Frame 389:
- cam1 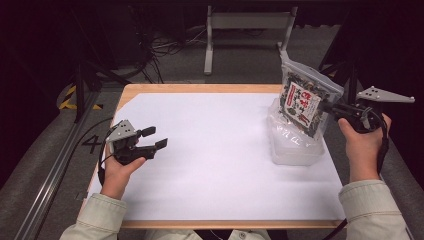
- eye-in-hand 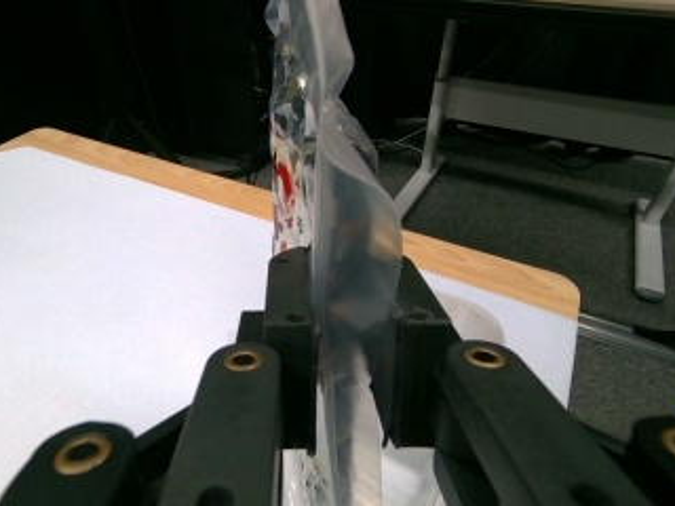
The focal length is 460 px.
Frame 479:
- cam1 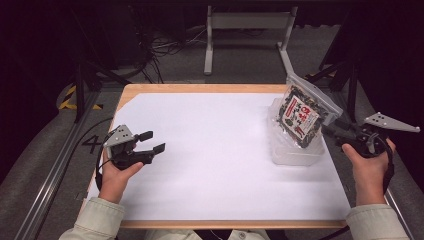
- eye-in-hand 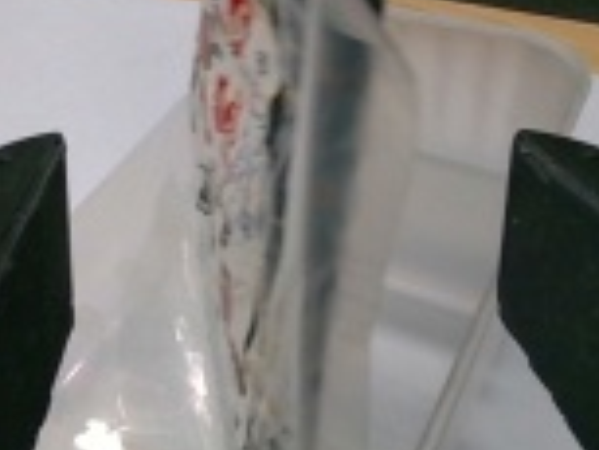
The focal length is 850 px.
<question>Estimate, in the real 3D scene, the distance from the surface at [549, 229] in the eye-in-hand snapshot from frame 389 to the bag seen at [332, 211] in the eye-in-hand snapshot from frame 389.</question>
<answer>Looks like 65.7 inches.</answer>
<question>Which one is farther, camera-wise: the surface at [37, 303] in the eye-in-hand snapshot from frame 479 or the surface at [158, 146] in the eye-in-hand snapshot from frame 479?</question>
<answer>Probably the surface at [158, 146] in the eye-in-hand snapshot from frame 479.</answer>
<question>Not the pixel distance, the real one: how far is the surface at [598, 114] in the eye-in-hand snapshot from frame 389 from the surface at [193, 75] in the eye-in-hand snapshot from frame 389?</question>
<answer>53.0 inches</answer>
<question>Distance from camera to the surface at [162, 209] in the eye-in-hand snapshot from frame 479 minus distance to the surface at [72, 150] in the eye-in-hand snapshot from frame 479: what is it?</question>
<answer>Something like -2.8 inches.</answer>
